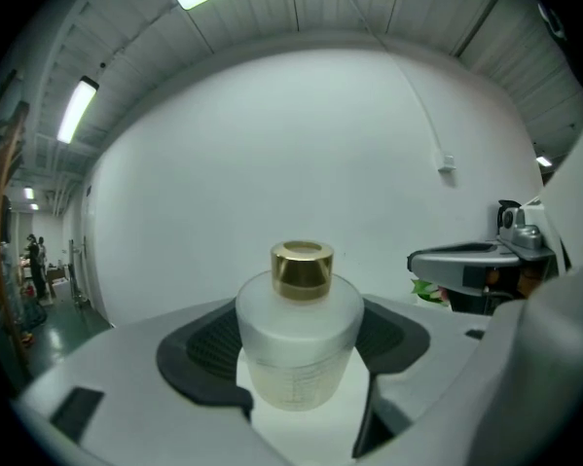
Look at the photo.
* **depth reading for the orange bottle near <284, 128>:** Not visible
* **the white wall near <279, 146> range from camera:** 570mm
